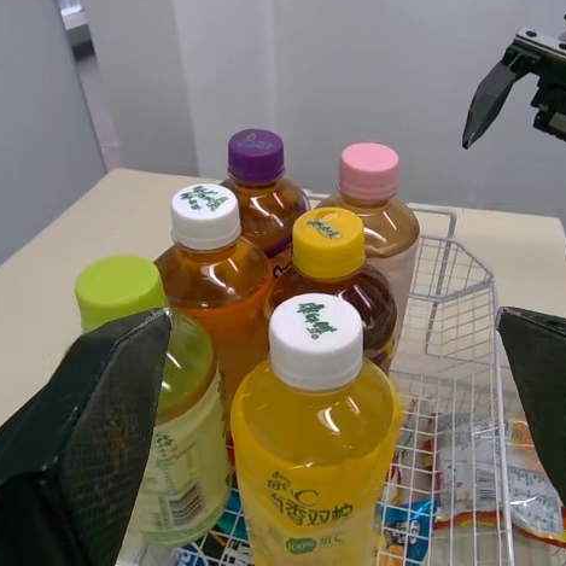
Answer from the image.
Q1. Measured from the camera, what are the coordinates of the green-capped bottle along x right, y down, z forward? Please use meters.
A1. (-0.050, 0.096, 0.217)

